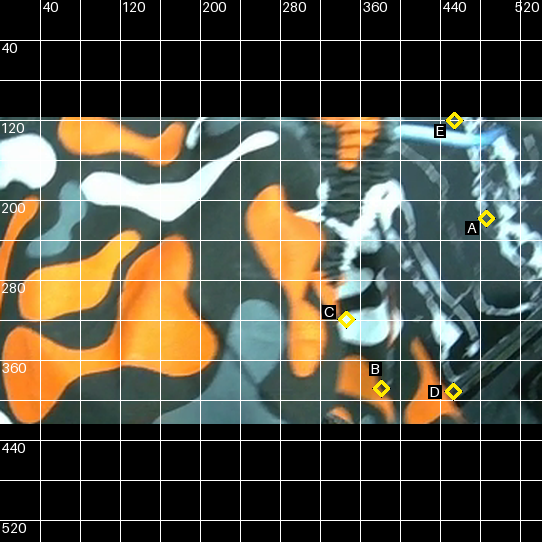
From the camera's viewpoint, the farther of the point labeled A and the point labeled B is the point labeled A.
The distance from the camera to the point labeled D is 37.1 cm.
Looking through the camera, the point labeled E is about 41.0 cm away.
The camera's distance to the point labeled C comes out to 31.5 cm.
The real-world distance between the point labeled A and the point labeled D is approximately 10.2 cm.
